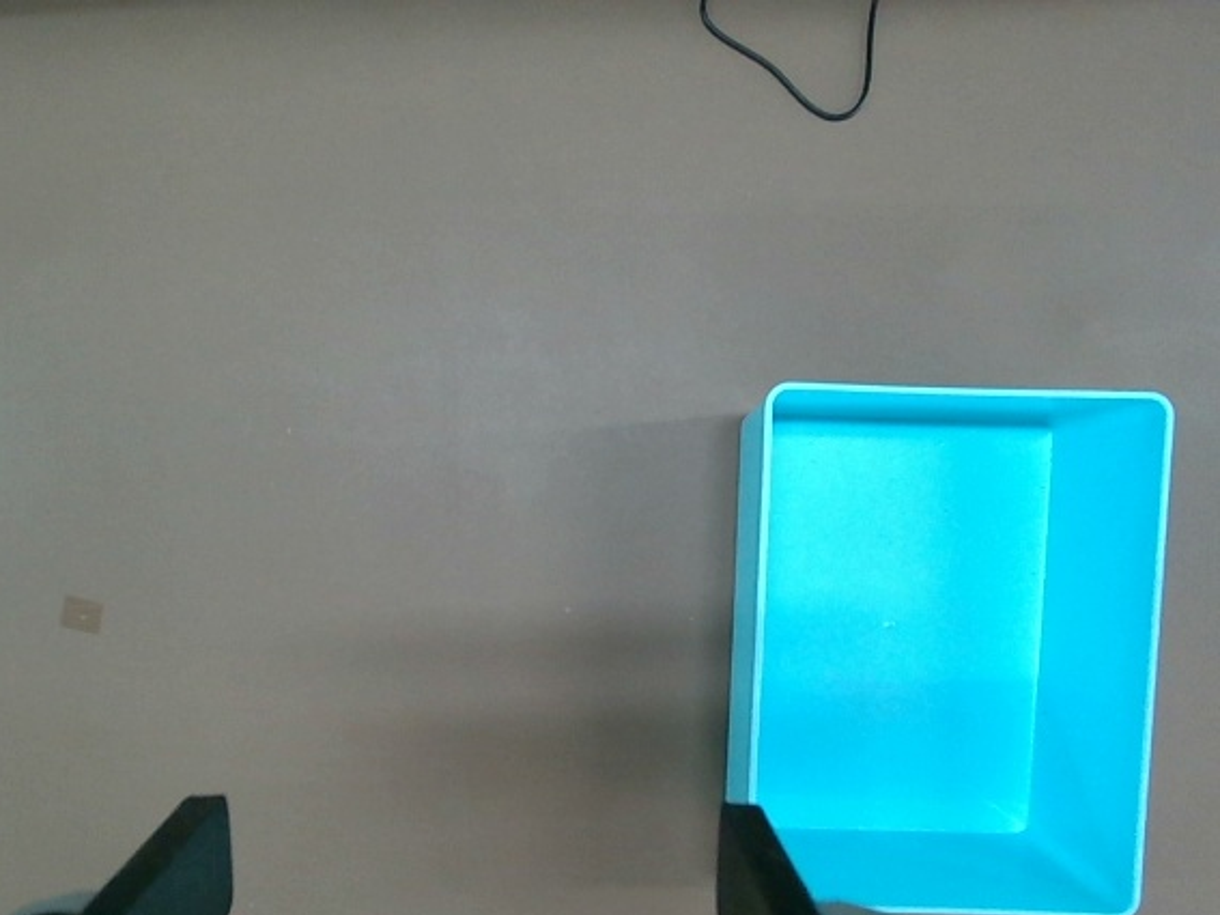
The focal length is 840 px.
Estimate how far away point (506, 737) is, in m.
0.60
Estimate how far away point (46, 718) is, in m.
0.61
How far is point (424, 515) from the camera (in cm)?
59.6
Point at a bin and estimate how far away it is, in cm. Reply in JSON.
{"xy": [1104, 646], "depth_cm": 52.5}
